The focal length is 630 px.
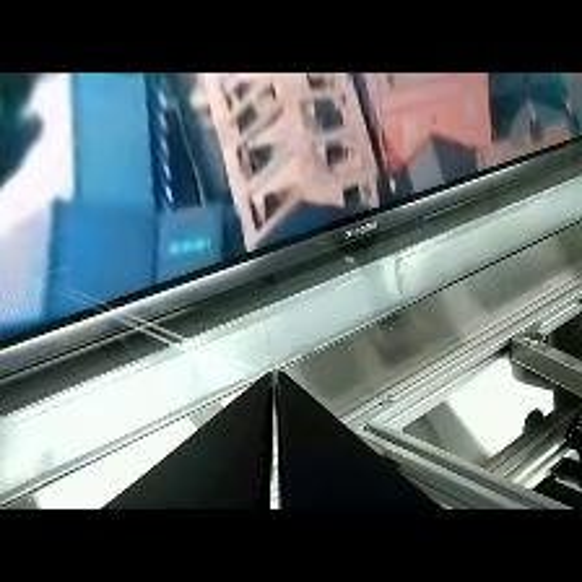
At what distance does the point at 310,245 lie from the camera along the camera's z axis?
36.6 cm

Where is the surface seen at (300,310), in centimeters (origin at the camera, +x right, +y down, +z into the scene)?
(1.7, 0.6, 36.8)

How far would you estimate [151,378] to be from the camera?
319mm

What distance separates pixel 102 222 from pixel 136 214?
1.7 cm

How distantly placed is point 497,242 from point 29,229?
1.109 feet

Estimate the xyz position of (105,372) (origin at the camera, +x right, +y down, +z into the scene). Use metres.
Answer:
(-0.081, 0.035, 0.305)

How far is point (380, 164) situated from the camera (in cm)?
38.7

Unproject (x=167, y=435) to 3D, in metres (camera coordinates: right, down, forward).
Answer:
(-0.055, 0.071, 0.331)

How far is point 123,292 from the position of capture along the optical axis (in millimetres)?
303

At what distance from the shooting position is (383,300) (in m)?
0.408

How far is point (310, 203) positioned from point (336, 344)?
0.090 m

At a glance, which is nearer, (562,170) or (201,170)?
(201,170)

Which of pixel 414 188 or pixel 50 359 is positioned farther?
pixel 414 188

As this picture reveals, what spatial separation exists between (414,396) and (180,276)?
0.204m

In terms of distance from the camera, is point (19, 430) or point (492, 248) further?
point (492, 248)

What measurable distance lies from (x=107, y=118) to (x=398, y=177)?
0.193 m

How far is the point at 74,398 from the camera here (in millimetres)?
297

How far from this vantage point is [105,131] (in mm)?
285

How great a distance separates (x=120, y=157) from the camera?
29.1cm

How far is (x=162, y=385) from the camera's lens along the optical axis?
1.061 feet

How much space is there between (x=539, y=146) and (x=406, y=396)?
0.221m
